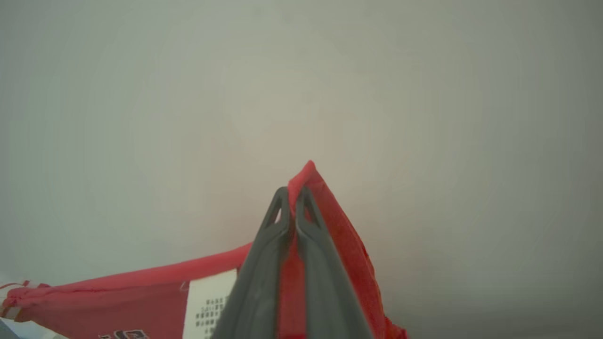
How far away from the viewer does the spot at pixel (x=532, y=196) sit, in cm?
27.2

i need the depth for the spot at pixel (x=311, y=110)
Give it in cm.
32.7

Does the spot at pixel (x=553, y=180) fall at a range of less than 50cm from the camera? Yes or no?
Yes

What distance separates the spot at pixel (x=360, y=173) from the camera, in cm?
32.4

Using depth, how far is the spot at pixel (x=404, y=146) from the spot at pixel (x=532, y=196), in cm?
16.4

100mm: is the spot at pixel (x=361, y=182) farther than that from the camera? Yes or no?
Yes

